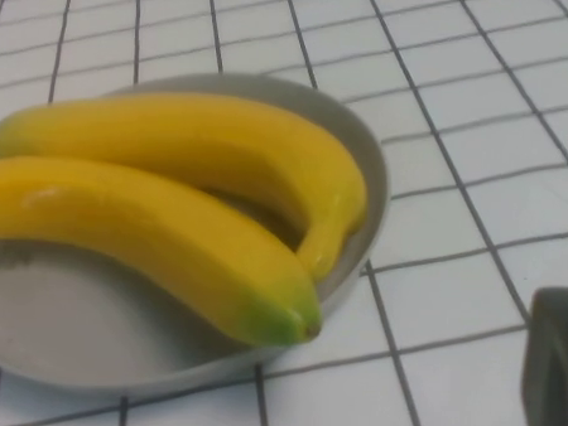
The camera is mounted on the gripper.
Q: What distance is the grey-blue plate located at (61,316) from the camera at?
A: That's 0.308 m.
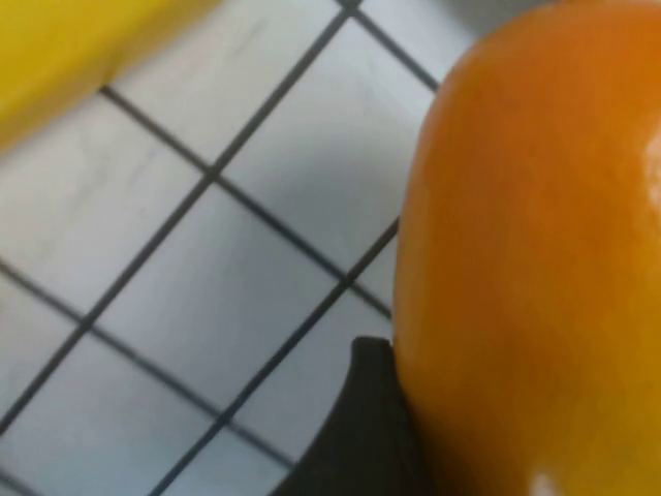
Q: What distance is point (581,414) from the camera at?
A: That's 0.076 m.
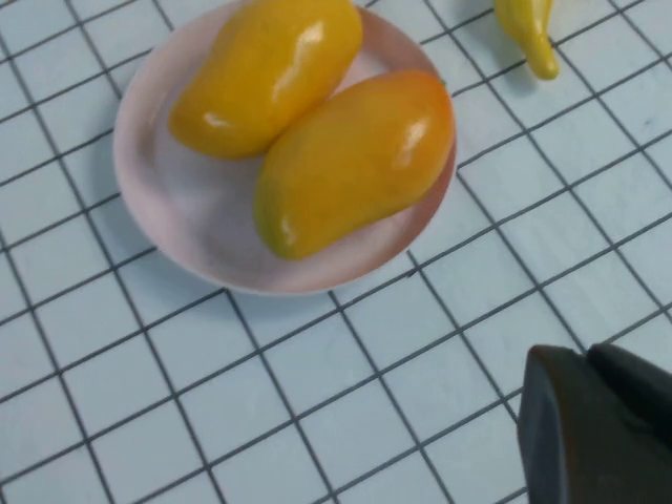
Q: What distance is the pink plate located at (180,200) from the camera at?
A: That's 0.357 m.
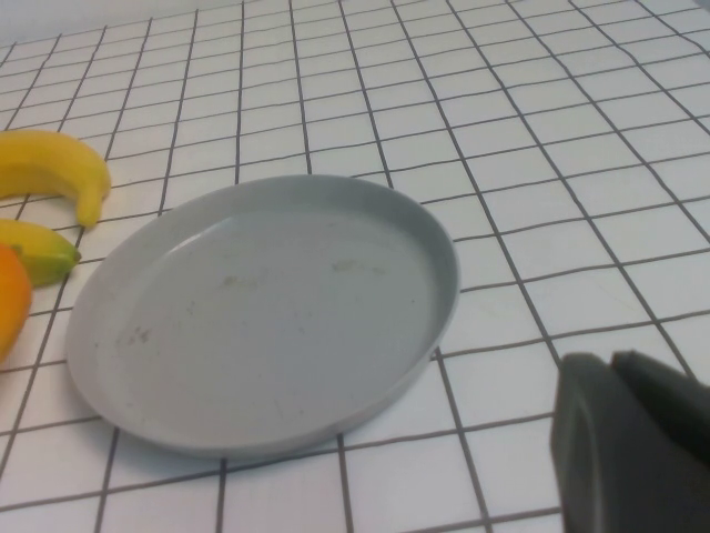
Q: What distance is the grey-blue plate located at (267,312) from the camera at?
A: That's 0.340 m.
